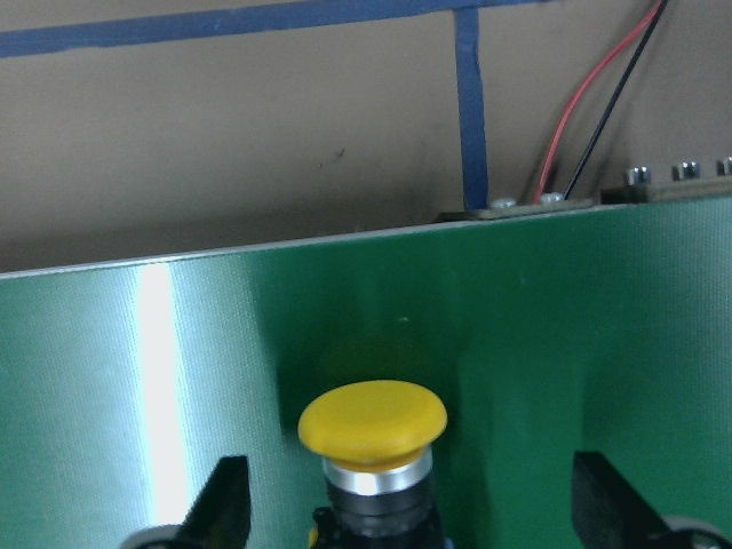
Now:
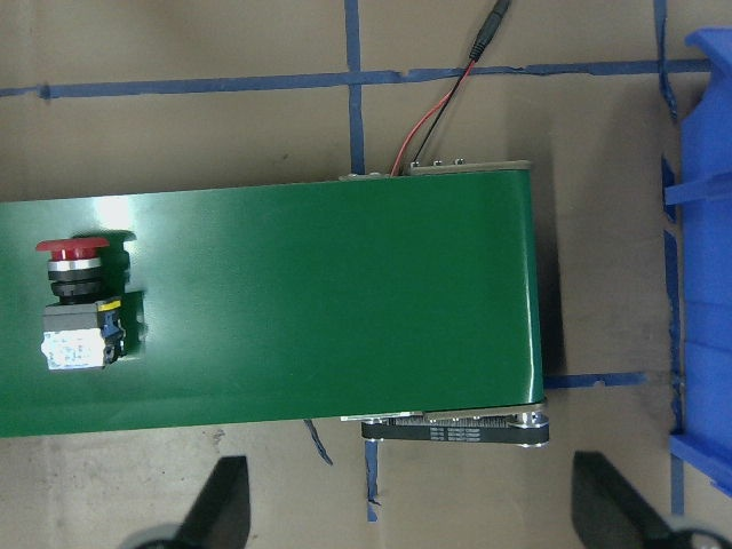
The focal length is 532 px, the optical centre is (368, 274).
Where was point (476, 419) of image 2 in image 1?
out of view
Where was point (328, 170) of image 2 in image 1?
[422, 177]
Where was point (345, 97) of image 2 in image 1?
[449, 34]
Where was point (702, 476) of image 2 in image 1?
out of view
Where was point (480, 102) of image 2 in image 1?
[705, 31]
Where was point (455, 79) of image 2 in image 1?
out of view
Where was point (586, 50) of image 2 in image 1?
out of view
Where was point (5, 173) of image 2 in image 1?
out of view
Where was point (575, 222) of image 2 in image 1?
out of view
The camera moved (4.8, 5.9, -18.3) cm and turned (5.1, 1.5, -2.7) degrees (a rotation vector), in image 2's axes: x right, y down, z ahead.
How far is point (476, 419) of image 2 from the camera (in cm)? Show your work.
Same point in image 1: out of view, so can't triangulate
Depth by eye ≈ 34.5 cm
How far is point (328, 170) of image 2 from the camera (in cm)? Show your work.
Same point in image 1: (422, 177)
Lens distortion: small
Corrected for the turn = (422, 177) rotated by (-5.1, -1.5, 2.7) degrees = (411, 228)
Parallax in x = 411 - 328 = 83 px
Pixels from centre = 411 - 368 = 43 px
Depth = (focal length × move right - pixels from centre × move ahead) / parallax = (532 × 4.8 - 43 × (-18.3)) / 83 = (2553.6 - (-786.9)) / 83 = 3340.5 / 83 = 40.2 cm
